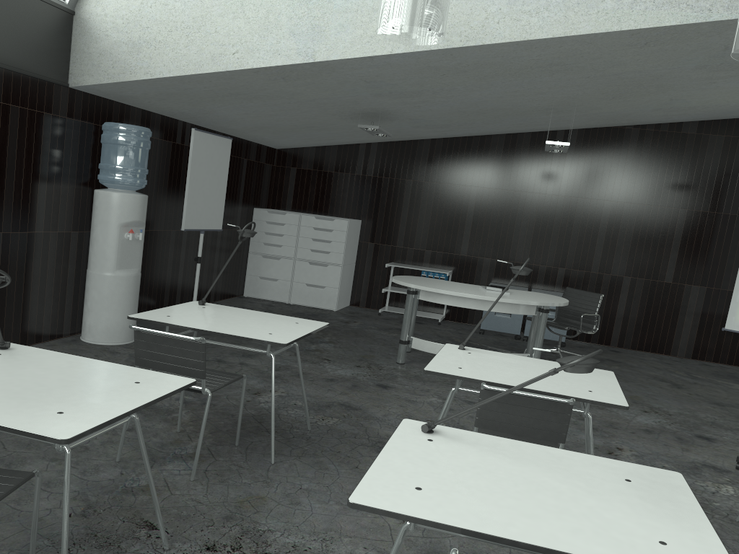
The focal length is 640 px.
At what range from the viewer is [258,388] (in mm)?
4532

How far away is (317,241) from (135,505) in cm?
612

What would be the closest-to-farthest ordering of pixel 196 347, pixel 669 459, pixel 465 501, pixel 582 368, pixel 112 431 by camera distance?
pixel 465 501
pixel 582 368
pixel 196 347
pixel 112 431
pixel 669 459

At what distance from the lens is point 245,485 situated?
304 cm

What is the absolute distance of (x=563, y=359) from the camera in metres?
1.82

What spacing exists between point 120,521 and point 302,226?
18.8ft

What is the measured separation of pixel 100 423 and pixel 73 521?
0.97 meters

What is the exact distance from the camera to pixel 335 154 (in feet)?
28.0

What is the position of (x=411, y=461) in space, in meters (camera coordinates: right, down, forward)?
(0.12, 0.54, 1.86)

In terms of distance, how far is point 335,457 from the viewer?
3.49 meters

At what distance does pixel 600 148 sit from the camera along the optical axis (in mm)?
7712

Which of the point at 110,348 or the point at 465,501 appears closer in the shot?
the point at 465,501

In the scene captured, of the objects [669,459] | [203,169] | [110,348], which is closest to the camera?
[669,459]

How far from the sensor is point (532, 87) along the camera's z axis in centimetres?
540

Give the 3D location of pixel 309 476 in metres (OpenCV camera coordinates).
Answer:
(-0.30, 1.00, 3.22)

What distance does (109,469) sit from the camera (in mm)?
3031

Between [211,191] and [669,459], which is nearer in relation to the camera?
[669,459]

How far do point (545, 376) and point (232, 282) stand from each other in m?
6.62

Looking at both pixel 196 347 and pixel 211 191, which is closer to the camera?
pixel 196 347

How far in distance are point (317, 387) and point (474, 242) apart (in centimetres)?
404

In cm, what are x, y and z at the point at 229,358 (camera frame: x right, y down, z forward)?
(-115, 67, 525)

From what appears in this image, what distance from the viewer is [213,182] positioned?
6.39 m

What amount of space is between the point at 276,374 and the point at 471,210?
410 cm
